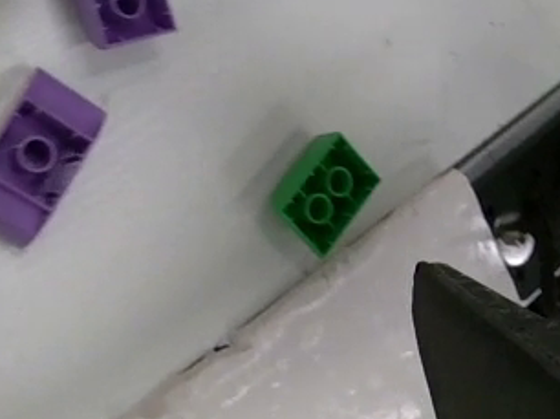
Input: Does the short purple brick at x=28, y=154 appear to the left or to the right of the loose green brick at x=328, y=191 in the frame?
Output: left
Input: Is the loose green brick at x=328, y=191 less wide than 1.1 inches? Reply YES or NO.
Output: NO
